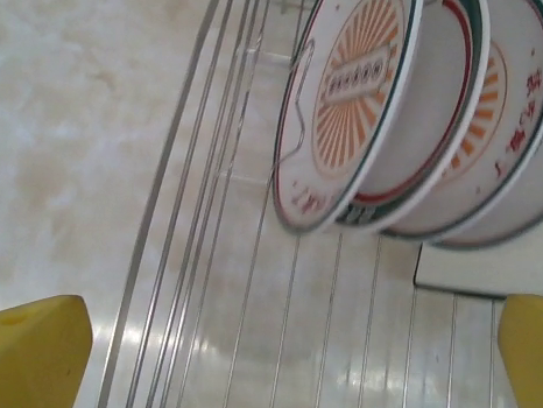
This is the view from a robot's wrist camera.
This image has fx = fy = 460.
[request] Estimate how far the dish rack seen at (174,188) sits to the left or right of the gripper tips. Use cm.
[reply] 9.5 to the left
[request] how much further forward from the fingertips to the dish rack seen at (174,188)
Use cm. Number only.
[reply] 24.9
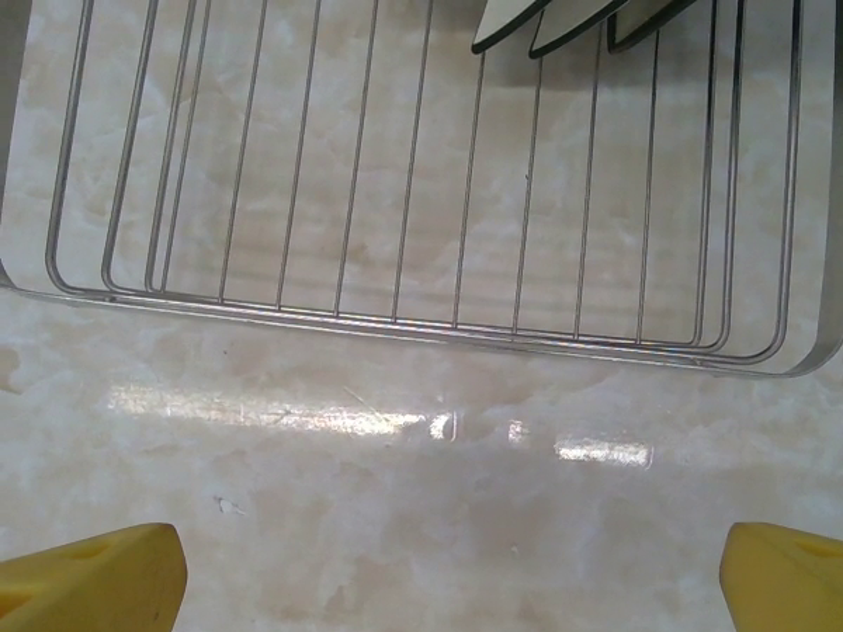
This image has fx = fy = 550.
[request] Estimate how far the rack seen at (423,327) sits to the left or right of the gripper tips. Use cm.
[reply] 1.4 to the left
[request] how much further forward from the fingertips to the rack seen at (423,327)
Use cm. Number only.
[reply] 20.4
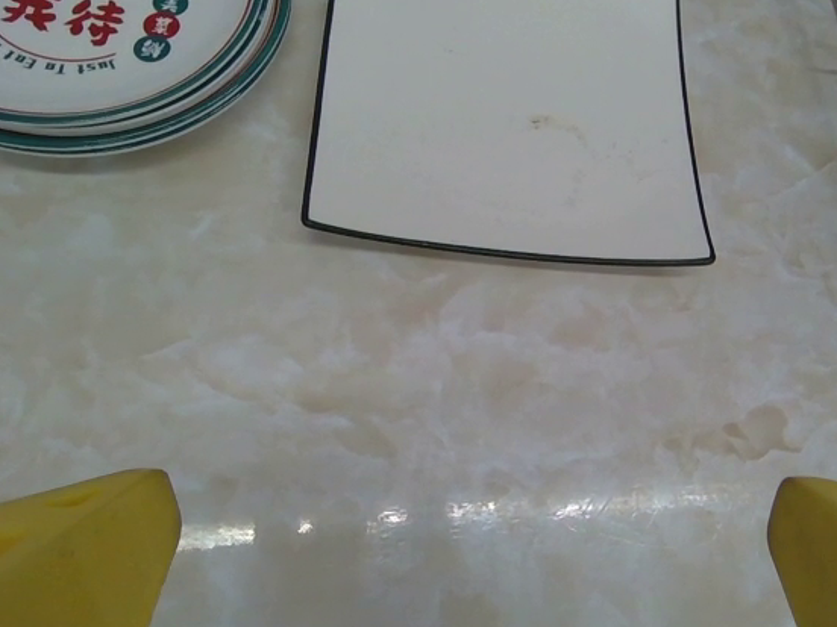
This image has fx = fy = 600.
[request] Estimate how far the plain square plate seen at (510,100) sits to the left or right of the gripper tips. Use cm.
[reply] 2.1 to the right
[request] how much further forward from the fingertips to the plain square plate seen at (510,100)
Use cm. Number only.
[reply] 29.8
